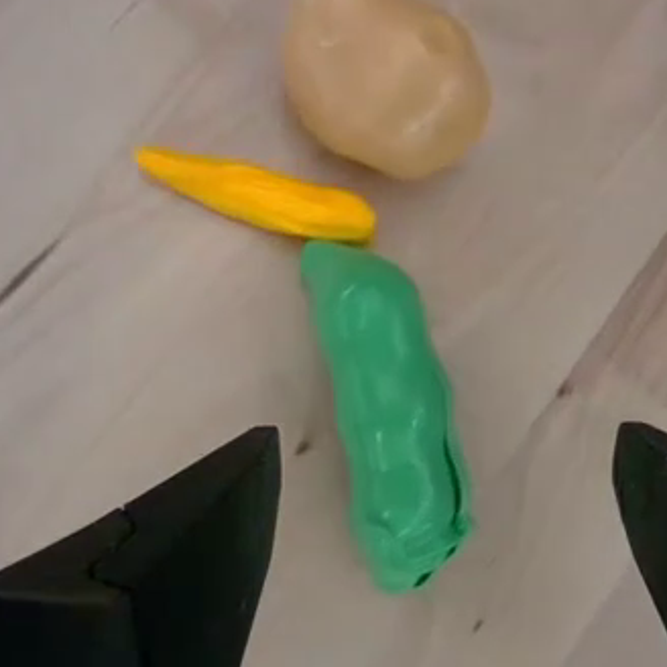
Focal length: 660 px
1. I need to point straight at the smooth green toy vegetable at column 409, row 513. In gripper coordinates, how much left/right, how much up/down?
left: 0.1 cm; down: 3.8 cm
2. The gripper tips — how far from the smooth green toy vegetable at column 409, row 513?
5.4 cm
